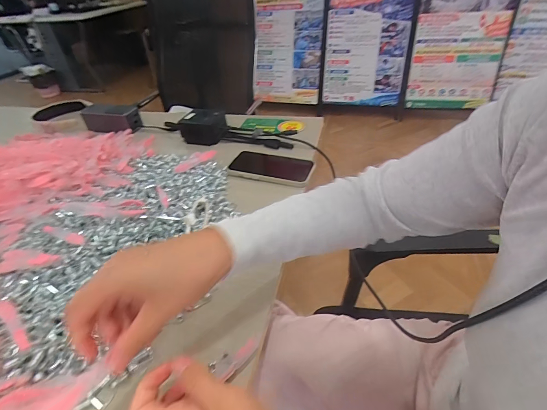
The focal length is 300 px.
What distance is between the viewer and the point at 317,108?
225.7 cm

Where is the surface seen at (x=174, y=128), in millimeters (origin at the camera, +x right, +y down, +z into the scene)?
(-220, -169, 668)

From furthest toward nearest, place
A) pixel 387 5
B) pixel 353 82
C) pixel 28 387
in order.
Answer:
pixel 353 82 > pixel 387 5 > pixel 28 387

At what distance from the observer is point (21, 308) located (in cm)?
31.7

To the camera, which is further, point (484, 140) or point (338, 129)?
point (338, 129)

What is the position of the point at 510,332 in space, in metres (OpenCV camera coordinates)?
(0.153, 0.082, 0.195)

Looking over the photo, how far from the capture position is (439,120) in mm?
2002

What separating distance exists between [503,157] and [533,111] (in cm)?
3.2

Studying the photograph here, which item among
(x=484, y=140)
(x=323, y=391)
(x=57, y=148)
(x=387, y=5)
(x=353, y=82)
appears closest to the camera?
(x=484, y=140)

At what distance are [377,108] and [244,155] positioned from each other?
188.2 centimetres

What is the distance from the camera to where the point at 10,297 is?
321 millimetres

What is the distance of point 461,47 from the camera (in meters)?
1.86

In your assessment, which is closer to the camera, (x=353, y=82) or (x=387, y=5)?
(x=387, y=5)

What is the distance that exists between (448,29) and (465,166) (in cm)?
214.8

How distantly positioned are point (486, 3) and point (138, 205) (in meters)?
2.33

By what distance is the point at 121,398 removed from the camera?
0.857 ft

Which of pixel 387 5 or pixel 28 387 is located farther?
pixel 387 5

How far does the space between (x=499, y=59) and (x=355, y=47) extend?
898 mm

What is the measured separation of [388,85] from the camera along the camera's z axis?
6.865 ft

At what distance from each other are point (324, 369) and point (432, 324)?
0.772 ft

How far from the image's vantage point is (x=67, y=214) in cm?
41.6

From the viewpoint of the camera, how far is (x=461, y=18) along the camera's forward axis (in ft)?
5.93

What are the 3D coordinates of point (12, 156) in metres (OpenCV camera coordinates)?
(-0.471, -0.087, 0.542)
